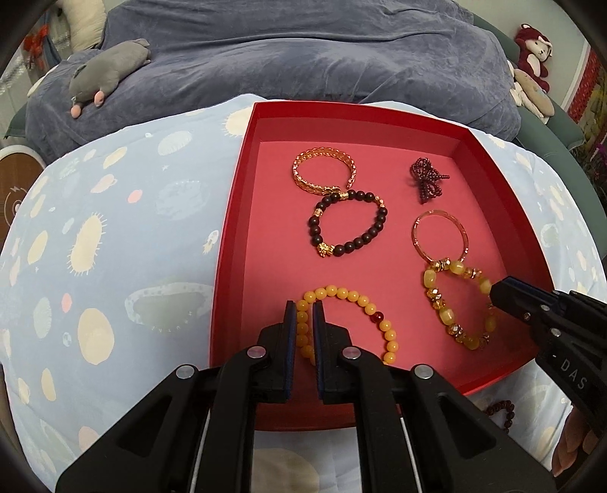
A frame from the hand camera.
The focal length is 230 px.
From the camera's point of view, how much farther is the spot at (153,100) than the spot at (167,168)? 306 mm
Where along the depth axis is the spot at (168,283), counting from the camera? 147 mm
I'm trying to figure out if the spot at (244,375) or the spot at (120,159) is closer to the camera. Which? The spot at (244,375)
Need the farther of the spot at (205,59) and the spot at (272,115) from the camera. The spot at (205,59)
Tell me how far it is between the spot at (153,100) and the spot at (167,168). 589 mm
